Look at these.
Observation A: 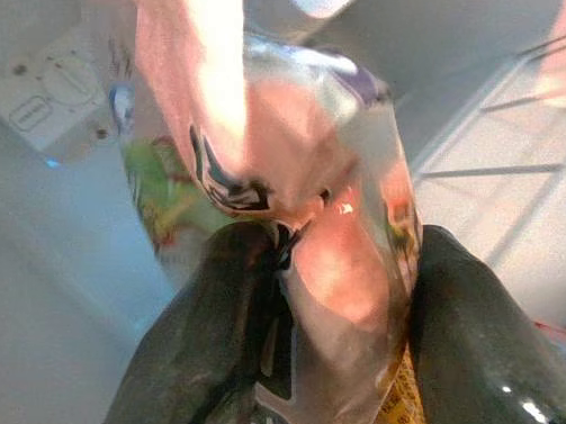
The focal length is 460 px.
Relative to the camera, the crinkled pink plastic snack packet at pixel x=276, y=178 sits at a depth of 2.8 inches.
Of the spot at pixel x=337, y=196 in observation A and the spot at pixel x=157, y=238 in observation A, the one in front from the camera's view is the spot at pixel x=337, y=196 in observation A.
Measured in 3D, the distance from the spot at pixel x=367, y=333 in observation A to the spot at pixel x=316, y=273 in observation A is 0.5 inches.
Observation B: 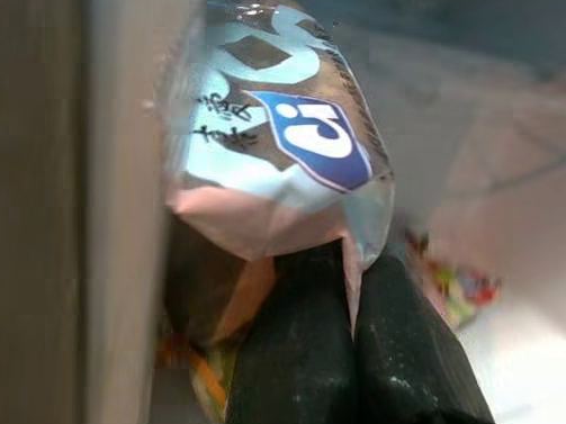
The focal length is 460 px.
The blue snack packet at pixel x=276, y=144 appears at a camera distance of 2.6 inches.
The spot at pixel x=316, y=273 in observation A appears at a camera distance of 2.8 inches.
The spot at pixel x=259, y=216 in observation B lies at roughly 2.5 inches from the camera.
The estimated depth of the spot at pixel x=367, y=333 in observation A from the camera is 2.9 inches.
